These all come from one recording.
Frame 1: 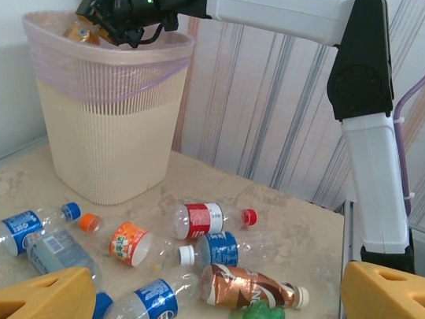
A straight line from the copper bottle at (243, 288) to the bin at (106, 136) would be 317 millimeters long.
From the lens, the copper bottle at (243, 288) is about 425 millimeters away.
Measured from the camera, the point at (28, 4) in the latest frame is 675 millimeters away.
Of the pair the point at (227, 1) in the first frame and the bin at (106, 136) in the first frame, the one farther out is the bin at (106, 136) in the first frame.
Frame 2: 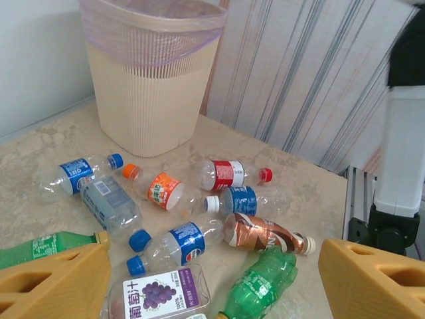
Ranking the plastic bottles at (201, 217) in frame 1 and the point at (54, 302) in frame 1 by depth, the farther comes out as the plastic bottles at (201, 217) in frame 1.
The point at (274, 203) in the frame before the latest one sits 698 millimeters from the camera.
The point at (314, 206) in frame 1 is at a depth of 716 millimeters.
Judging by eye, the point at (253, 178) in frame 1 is 839 millimeters from the camera.
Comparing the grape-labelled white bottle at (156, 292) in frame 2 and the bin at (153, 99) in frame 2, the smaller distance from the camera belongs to the grape-labelled white bottle.
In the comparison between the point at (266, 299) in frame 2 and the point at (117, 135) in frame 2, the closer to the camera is the point at (266, 299) in frame 2.
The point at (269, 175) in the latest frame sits 578 millimeters from the camera.
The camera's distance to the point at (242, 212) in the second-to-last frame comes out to 592 millimeters.
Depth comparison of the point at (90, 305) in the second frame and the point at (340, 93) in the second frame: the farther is the point at (340, 93) in the second frame.
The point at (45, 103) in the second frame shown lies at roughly 702 millimeters from the camera.
